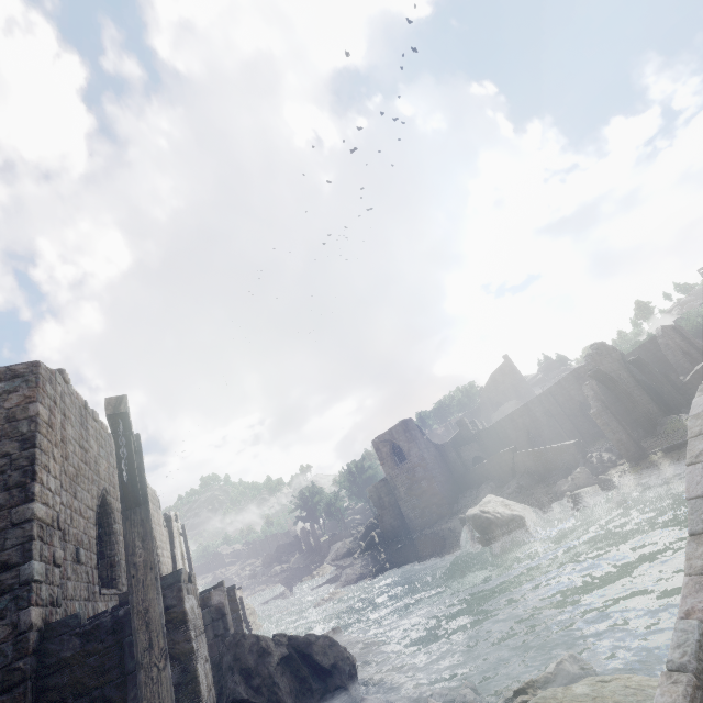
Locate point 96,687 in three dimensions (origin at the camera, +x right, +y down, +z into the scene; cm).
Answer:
(-425, 559, 585)

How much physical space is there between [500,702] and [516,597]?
36.1 feet

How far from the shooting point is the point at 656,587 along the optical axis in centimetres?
1153

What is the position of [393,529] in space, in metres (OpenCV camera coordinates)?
(5.21, 21.98, 43.28)

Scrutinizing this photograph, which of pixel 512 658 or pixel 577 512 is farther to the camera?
pixel 577 512

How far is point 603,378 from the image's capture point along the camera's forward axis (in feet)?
88.9

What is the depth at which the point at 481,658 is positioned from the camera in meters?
10.9

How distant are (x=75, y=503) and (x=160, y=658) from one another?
8402 millimetres

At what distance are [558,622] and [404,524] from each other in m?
32.7

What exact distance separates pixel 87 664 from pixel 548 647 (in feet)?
38.1

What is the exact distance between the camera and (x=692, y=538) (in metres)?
5.20

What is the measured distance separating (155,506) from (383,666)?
53.3ft

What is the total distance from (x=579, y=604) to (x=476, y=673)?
5422 mm

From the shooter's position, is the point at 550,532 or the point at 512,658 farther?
the point at 550,532

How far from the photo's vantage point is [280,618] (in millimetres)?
30250

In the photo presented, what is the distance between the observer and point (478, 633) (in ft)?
40.7

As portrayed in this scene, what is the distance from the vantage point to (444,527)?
35.0 metres

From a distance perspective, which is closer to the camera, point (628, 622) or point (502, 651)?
point (628, 622)

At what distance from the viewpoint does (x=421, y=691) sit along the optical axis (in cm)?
905

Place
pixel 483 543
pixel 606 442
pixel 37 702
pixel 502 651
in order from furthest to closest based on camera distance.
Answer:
pixel 606 442, pixel 483 543, pixel 502 651, pixel 37 702

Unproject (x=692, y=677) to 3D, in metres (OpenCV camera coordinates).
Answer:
(3.68, 3.51, 3.79)

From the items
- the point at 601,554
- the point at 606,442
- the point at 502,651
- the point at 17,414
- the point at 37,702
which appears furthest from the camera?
the point at 606,442

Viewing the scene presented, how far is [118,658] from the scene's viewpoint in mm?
6090
